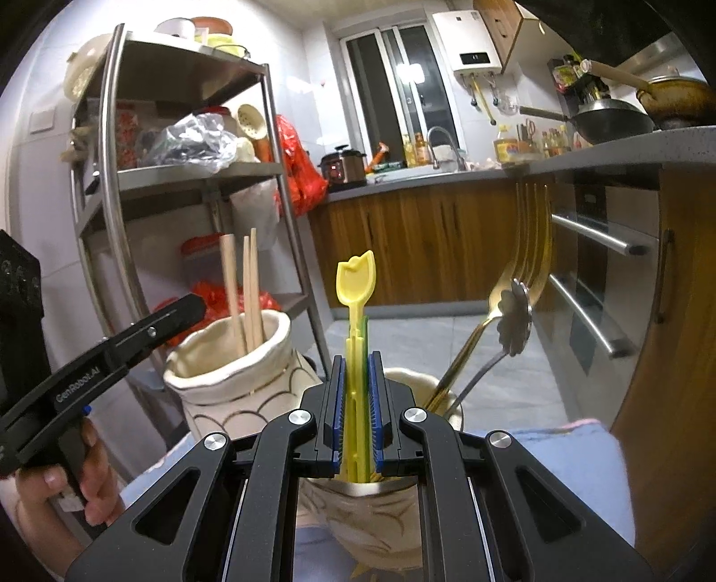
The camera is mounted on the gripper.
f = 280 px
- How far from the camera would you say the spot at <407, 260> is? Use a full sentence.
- Along the camera's viewing axis, the spot at <407, 260> is 1.47 metres out.
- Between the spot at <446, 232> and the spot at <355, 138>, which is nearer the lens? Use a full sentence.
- For the spot at <355, 138> versus the spot at <446, 232>, closer to the camera is the spot at <446, 232>.
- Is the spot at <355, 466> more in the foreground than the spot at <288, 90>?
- Yep.
